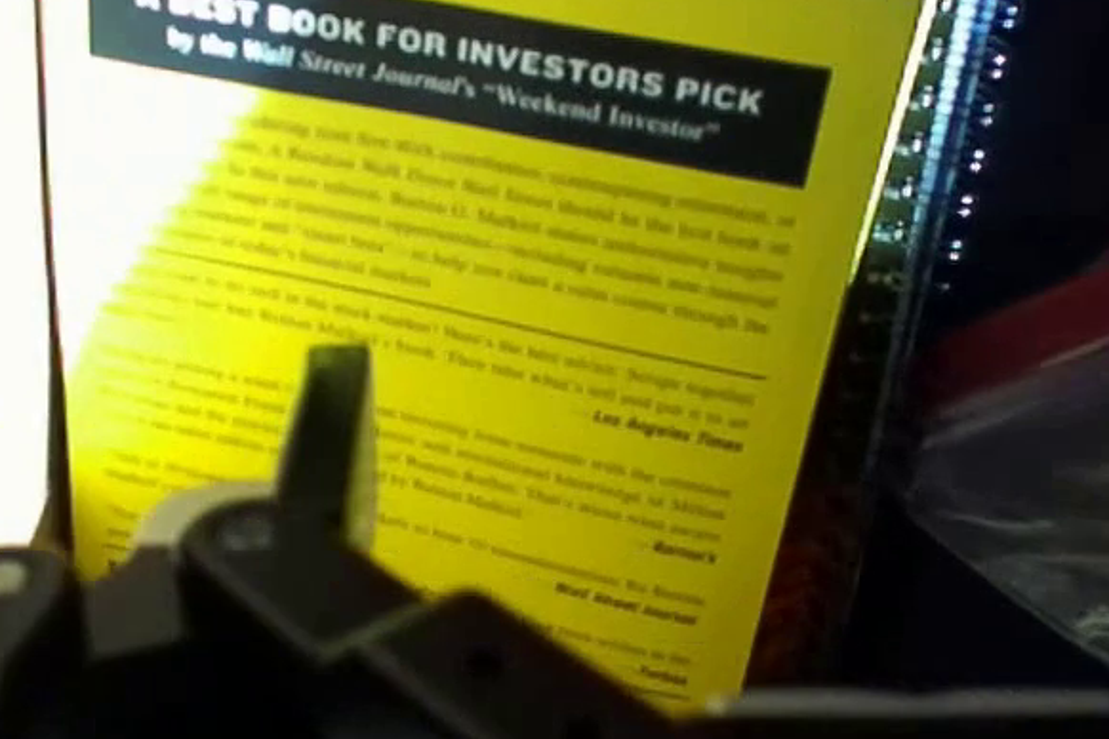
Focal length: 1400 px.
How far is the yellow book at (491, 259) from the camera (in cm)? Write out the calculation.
Actual size ≈ 13.9 cm
Edges: (47, 166), (833, 331)
Size in pixels = √((833 − 47)² + (331 − 166)²) = 803 px
Depth = focal length × actual size / size in pixels = 1400 × 13.9 / 803 = 24.2 cm
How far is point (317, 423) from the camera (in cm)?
13.6
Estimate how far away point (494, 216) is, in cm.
23.2
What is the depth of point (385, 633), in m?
0.094
